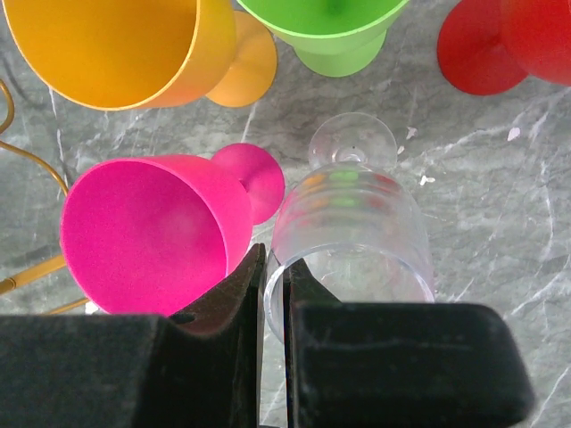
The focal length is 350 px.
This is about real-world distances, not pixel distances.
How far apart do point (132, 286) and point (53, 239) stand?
0.241 metres

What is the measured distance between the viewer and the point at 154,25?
0.204 meters

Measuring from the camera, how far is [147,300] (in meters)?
0.187

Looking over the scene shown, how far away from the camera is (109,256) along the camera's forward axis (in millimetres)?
186

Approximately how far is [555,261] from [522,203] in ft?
0.196

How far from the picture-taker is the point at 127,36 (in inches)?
7.54

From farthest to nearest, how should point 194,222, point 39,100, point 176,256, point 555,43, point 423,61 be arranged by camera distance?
point 39,100 > point 423,61 > point 194,222 > point 176,256 > point 555,43

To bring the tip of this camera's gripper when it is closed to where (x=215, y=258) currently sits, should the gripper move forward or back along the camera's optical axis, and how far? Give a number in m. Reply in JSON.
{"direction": "forward", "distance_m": 0.074}

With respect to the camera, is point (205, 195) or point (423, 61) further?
point (423, 61)

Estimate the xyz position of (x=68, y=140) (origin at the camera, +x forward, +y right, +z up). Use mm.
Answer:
(332, -214, 68)

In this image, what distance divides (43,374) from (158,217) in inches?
8.08

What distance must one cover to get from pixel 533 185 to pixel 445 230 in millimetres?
76

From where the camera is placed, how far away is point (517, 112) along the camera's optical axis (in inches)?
10.55

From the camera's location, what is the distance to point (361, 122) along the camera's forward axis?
286 mm

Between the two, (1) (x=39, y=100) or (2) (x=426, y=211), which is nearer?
(2) (x=426, y=211)

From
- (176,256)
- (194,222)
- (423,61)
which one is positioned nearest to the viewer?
(176,256)

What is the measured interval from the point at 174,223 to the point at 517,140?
0.267 m

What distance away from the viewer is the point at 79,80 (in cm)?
15.7

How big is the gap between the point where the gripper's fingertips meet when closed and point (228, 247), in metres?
0.025

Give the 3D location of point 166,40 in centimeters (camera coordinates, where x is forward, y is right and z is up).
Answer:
(21.3, -7.7, 10.5)

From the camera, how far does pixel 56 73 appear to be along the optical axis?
0.493ft

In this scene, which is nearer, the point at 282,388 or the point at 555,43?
the point at 555,43

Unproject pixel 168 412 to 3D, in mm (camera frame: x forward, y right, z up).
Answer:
(36, -13, -21)

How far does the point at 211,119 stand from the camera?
30.6cm

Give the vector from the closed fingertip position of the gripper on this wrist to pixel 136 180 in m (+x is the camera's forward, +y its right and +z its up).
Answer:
(0.038, -0.081, 0.033)

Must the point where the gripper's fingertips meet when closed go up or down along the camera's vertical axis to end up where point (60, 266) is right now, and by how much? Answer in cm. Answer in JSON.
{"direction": "down", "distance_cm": 3.3}

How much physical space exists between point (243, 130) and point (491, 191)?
213 mm
